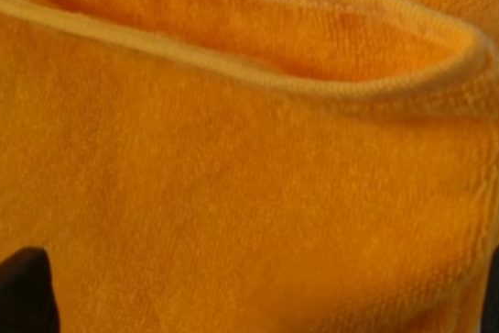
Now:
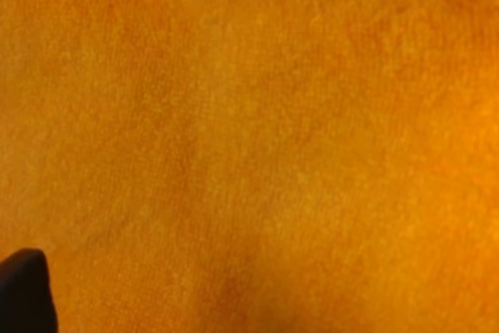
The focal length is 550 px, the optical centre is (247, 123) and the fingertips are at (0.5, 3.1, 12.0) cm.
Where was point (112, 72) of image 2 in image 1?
[43, 113]
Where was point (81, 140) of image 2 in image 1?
[7, 170]
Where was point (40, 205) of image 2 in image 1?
out of view
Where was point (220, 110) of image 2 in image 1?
[142, 150]
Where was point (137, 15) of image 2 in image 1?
[71, 66]
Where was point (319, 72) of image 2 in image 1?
[228, 128]
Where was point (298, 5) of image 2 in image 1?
[213, 77]
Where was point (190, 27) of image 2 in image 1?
[119, 81]
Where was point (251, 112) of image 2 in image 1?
[171, 154]
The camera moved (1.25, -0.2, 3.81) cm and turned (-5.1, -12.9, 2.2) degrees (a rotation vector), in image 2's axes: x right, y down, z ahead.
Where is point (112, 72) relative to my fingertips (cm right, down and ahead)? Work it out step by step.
Same point in image 1: (43, 113)
Lens distortion: small
Without the rotation = (43, 113) rotated by (5.1, 12.9, -2.2) degrees = (173, 71)
Parallax in x = 173 - 112 = 61 px
Pixels from centre = 173 - 247 = -74 px
Depth = (focal length · move right - pixels from centre · move ahead) / parallax = (550 · 1.25 - (-74) · 3.81) / 61 = (687.5 - (-281.94)) / 61 = 969.44 / 61 = 15.9 cm
Right of the camera = (x - centre x) · depth / focal length = (112 - 247) · 15.9 / 550 = -3.9 cm
Down from the camera = (y - centre y) · depth / focal length = (72 - 123) · 15.9 / 550 = -1.5 cm
From the fingertips = (right, down, depth) - fingertips = (-3.9, -1.5, 15.9) - (0.5, 3.1, 12.0) = (-4.4, -4.6, 3.9) cm
Between the fingers? no
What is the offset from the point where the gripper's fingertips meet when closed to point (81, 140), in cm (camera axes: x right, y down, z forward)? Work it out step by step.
Same point in image 1: (7, 170)
Lens distortion: small
Without the rotation = (7, 170) rotated by (5.1, 12.9, -2.2) degrees = (145, 125)
Parallax in x = 145 - 81 = 64 px
Pixels from centre = 145 - 247 = -102 px
Depth = (focal length · move right - pixels from centre · move ahead) / parallax = (550 · 1.25 - (-102) · 3.81) / 64 = (687.5 - (-388.62)) / 64 = 1076.12 / 64 = 16.8 cm
Right of the camera = (x - centre x) · depth / focal length = (81 - 247) · 16.8 / 550 = -5.1 cm
Down from the camera = (y - centre y) · depth / focal length = (140 - 123) · 16.8 / 550 = 0.5 cm
From the fingertips = (right, down, depth) - fingertips = (-5.1, 0.5, 16.8) - (0.5, 3.1, 12.0) = (-5.6, -2.6, 4.8) cm
Between the fingers? no
